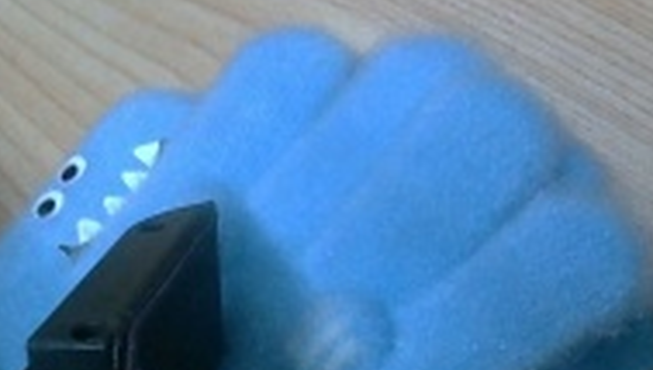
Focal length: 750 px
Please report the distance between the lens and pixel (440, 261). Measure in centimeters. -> about 10 centimeters
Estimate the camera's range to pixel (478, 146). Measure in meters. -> about 0.10 meters
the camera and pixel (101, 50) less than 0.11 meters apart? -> no
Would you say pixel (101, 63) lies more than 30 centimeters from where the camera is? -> no
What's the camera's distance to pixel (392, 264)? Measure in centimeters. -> about 10 centimeters
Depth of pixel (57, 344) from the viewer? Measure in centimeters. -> about 7 centimeters
